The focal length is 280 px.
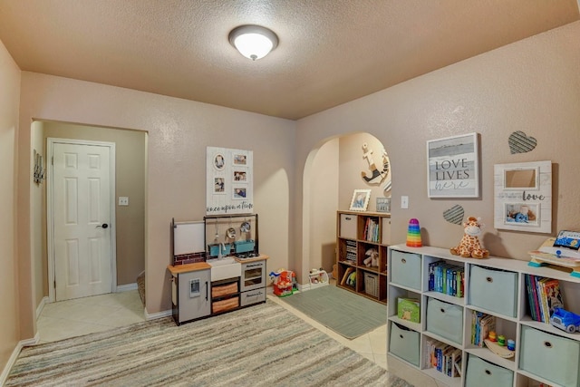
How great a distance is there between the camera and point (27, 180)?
2.44m

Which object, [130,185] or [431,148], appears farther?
[130,185]

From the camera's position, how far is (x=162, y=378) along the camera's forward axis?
6.88 ft

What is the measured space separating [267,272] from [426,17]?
3.25 meters

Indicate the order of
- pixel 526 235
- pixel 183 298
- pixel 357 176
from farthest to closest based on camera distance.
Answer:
1. pixel 357 176
2. pixel 183 298
3. pixel 526 235

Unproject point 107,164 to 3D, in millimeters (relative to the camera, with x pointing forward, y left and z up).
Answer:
(3707, 2394, 380)

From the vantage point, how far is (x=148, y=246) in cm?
300

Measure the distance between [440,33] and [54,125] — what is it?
4136 mm

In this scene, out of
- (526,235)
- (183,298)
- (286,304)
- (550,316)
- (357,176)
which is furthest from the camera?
(357,176)

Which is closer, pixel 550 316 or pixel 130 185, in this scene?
pixel 550 316

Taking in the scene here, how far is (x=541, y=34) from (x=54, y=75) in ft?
12.2

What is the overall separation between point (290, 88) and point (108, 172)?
2.68 m

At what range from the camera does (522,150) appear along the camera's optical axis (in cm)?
187

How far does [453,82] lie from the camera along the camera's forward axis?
7.26 ft

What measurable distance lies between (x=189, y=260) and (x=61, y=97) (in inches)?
77.6

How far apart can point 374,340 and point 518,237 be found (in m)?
1.51

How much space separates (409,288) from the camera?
2166 mm

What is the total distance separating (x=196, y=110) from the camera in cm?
324

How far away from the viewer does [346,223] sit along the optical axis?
158 inches

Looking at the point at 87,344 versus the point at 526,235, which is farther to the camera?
the point at 87,344

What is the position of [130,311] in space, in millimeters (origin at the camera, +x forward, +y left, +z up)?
(3195, 1797, -1331)

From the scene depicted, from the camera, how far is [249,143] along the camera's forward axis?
11.9ft

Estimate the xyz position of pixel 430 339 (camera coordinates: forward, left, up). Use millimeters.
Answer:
(2131, -1055, -1099)
